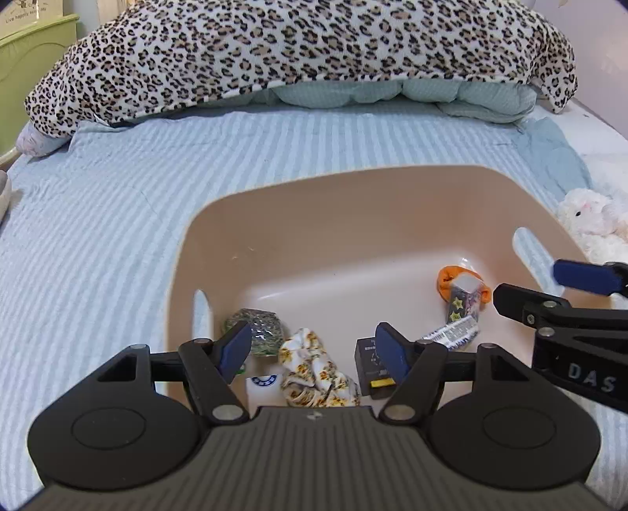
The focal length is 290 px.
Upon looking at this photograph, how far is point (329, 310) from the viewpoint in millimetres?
277

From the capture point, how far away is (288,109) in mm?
605

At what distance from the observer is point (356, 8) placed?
42.0 cm

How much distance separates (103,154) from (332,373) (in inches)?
26.20

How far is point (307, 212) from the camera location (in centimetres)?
24.7

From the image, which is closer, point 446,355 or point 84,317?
point 446,355

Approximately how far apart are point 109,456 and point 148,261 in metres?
0.32

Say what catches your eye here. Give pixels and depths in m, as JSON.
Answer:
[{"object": "white printed packet", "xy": [451, 332], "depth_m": 0.205}, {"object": "beige plastic basin", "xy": [314, 220], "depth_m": 0.254}, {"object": "leopard-print blanket", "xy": [314, 43], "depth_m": 0.474}, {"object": "black box", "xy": [371, 366], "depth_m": 0.208}, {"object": "small cartoon-printed tube", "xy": [463, 301], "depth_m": 0.236}, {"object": "blue emblem", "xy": [264, 383], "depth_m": 0.219}]

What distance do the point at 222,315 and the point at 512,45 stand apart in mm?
754

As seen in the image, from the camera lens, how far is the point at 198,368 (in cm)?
7.8

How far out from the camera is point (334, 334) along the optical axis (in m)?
0.26

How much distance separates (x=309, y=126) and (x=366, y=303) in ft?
1.32

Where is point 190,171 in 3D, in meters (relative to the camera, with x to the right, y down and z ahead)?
(-0.204, -0.138, 0.438)

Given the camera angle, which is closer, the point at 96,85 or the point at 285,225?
the point at 285,225

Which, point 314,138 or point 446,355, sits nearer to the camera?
point 446,355

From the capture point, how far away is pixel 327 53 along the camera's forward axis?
0.49m

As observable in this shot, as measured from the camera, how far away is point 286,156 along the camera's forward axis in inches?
18.35

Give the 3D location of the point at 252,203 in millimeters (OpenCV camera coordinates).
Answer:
(-50, -41, 228)
